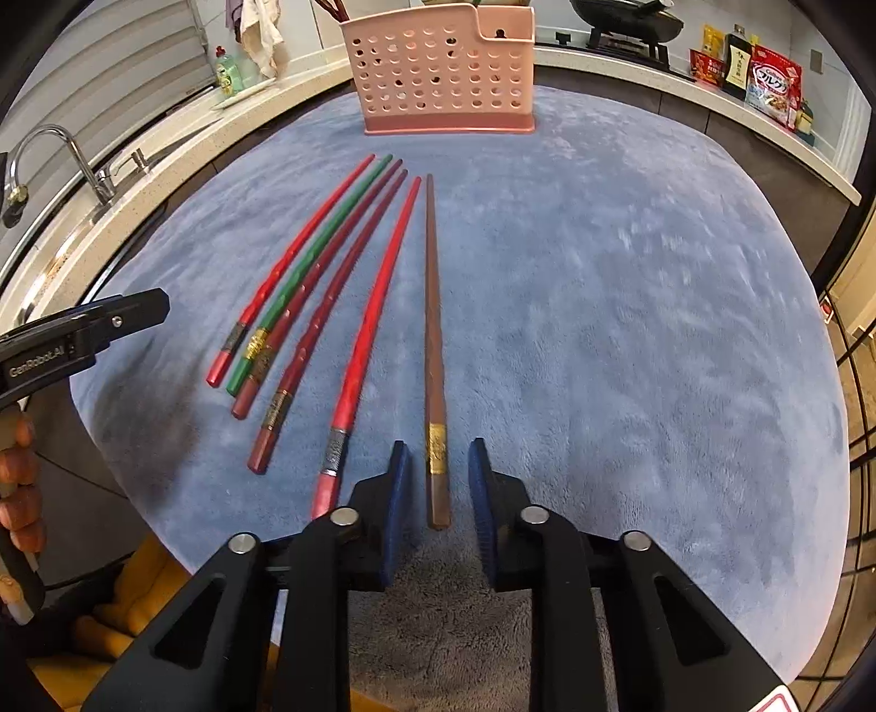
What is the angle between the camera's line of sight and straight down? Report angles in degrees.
Approximately 33 degrees
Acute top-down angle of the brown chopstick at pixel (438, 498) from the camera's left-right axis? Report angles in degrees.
Approximately 88 degrees
